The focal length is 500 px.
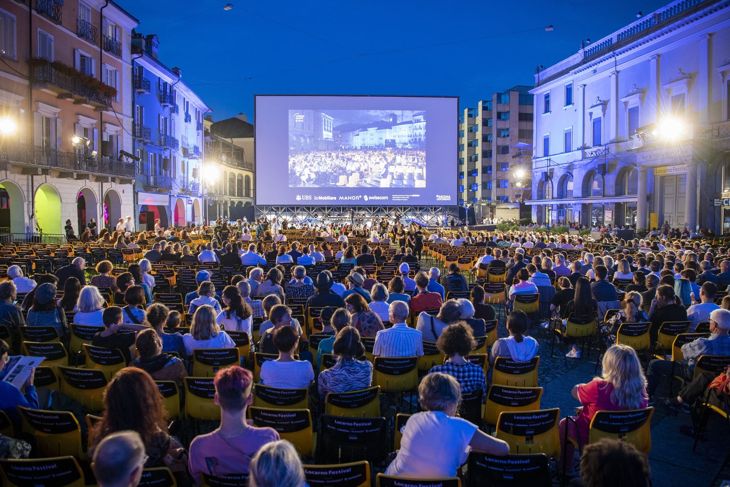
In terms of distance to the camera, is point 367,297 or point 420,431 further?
point 367,297

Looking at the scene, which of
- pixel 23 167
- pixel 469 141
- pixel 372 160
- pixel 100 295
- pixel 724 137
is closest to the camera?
pixel 100 295

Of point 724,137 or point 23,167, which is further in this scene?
point 724,137

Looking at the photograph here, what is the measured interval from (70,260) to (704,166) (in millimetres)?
28604

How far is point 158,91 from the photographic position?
3503 cm

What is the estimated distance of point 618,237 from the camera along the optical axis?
27406 mm

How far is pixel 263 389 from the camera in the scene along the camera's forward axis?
13.5 feet

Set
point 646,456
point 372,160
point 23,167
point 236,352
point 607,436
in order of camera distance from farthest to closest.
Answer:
point 372,160
point 23,167
point 236,352
point 607,436
point 646,456

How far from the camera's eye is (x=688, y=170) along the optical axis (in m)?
26.3

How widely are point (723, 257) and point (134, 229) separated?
28.8m

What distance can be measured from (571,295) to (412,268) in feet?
17.4

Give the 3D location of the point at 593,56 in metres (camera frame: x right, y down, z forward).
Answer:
(16.81, -13.71, 37.12)

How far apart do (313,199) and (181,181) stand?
13.2 meters

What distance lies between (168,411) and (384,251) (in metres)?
13.6

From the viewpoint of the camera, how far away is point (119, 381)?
112 inches

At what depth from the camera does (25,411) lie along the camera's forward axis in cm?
342

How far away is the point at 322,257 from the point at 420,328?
8.75 m

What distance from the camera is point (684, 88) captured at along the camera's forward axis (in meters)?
28.4

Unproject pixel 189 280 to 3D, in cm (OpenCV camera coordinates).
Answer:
(-382, 81, 1101)

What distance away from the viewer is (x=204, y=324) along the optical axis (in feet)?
17.1

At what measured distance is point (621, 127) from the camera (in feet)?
114

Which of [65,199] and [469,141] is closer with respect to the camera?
[65,199]

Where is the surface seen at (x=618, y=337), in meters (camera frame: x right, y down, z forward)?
(3.23, 1.20, 6.44)
